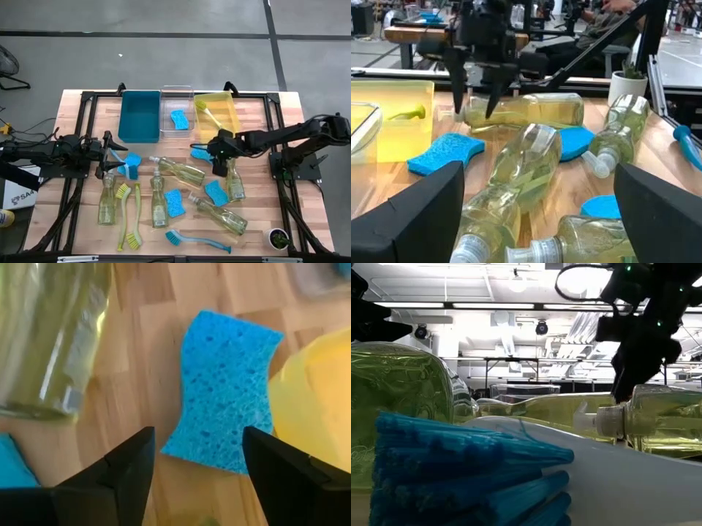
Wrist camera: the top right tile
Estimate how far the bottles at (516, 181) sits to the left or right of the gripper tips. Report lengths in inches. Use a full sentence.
To be in line with the bottles at (516, 181), the fingertips should slide 0.5 inches left.
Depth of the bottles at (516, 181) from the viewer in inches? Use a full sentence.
The bottles at (516, 181) lie at roughly 14.5 inches from the camera.
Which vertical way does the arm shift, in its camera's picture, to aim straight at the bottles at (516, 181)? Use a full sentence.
To be aimed dead at the bottles at (516, 181), I should move in my camera view down.
